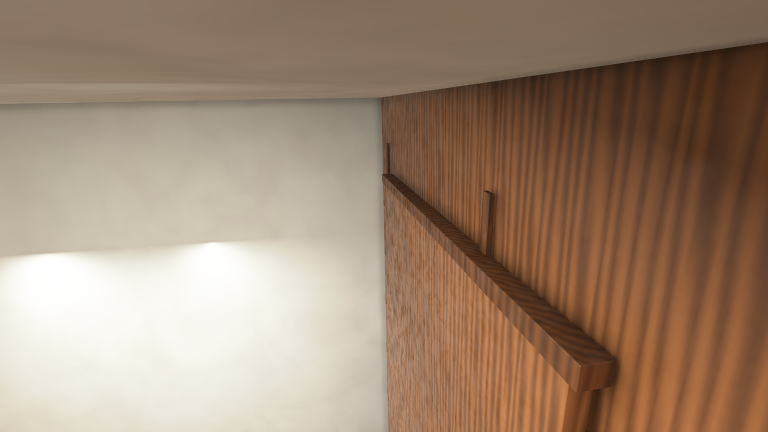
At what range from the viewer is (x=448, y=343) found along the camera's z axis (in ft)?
3.032

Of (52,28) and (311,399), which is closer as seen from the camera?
(52,28)

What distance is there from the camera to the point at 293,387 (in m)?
2.237

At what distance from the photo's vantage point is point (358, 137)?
1.887m

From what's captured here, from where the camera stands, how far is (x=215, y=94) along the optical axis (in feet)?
3.445

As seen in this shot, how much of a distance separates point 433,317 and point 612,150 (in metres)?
0.721

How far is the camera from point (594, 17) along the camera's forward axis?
0.604 feet

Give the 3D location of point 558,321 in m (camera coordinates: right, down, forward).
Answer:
(0.249, 0.150, 0.521)

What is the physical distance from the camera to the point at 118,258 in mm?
1837

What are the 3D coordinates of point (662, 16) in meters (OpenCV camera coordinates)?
(0.141, -0.101, 0.185)

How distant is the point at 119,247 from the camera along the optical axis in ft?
5.981

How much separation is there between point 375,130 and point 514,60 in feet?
5.136

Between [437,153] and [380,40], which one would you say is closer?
[380,40]

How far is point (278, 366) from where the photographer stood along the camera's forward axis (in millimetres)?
2177

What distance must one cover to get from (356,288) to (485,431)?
143.9 centimetres

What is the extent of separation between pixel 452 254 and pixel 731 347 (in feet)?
1.760

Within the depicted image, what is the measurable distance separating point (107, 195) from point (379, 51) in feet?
6.458

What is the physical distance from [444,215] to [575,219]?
0.540m

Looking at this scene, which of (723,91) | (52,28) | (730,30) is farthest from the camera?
(723,91)

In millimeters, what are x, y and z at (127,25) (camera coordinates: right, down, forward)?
(-126, -94, 180)

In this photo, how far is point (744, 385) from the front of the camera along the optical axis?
0.311 meters

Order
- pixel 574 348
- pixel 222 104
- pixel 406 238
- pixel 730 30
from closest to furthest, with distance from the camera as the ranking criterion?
pixel 730 30, pixel 574 348, pixel 406 238, pixel 222 104

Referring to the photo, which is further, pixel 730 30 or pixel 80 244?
pixel 80 244
